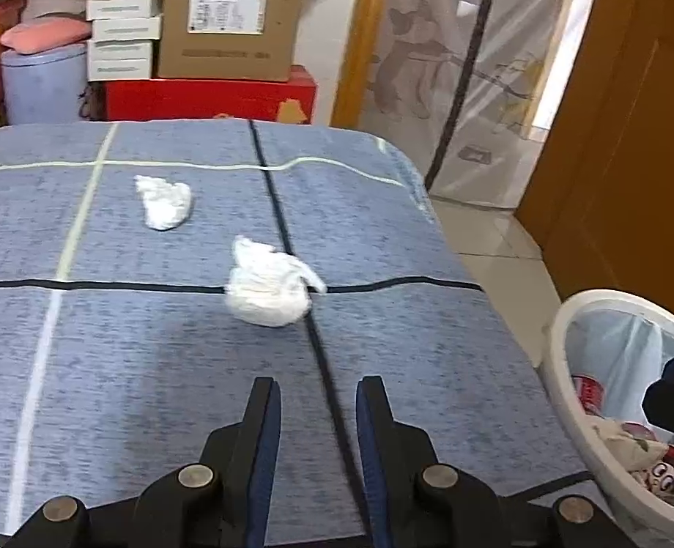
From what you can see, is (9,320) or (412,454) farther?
(9,320)

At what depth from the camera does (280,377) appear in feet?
0.763

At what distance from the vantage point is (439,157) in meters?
1.455

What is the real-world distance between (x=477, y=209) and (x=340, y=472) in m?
1.527

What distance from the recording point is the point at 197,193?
1.158ft

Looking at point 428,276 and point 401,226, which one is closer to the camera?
point 428,276

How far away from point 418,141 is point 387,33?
15.02 inches

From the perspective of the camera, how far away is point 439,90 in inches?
50.72

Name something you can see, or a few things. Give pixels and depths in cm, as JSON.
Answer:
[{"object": "white trash bin", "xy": [621, 306], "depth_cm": 36.4}]

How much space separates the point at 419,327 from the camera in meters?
0.276

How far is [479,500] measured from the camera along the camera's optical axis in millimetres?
71

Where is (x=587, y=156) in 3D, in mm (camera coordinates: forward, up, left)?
(1202, 359, -773)

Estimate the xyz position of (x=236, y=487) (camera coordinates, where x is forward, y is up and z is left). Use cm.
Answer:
(7.6, -4.0, 1.8)

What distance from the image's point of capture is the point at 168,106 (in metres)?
0.733

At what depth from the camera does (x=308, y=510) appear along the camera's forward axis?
17.7cm

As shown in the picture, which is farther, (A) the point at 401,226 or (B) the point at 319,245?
(A) the point at 401,226

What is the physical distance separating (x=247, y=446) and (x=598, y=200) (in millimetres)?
1314

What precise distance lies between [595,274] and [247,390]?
1.159 meters
